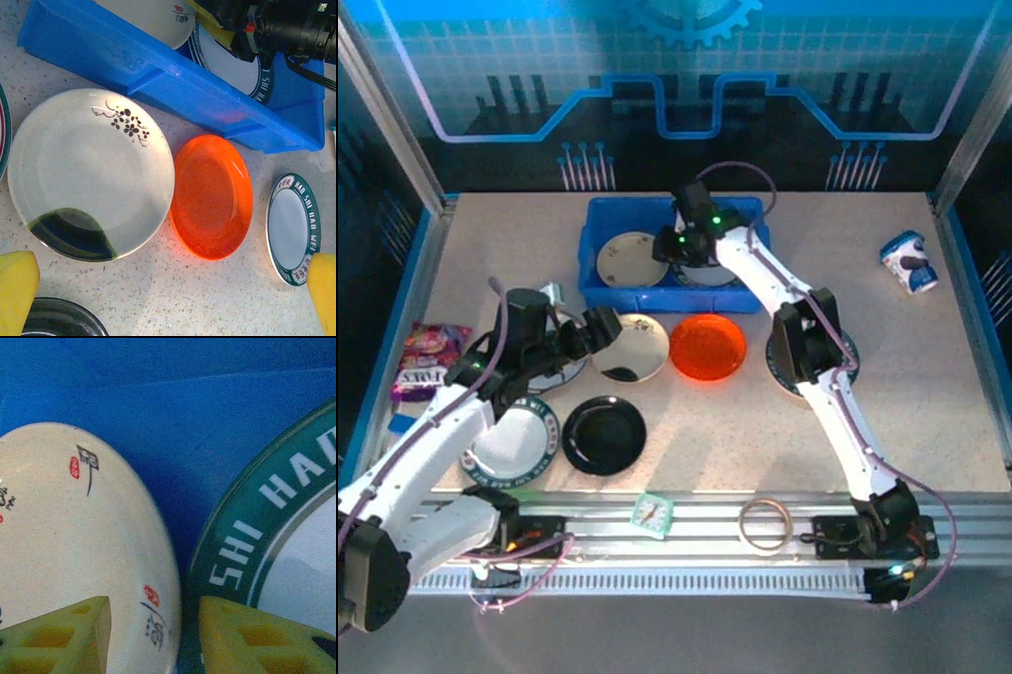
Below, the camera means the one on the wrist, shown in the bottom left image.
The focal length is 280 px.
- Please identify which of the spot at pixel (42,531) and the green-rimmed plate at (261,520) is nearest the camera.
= green-rimmed plate at (261,520)
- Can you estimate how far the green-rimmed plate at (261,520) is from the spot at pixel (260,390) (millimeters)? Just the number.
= 55
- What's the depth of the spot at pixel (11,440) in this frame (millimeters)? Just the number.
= 132
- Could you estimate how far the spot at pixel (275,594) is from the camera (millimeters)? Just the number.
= 98
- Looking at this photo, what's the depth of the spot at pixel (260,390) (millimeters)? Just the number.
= 113
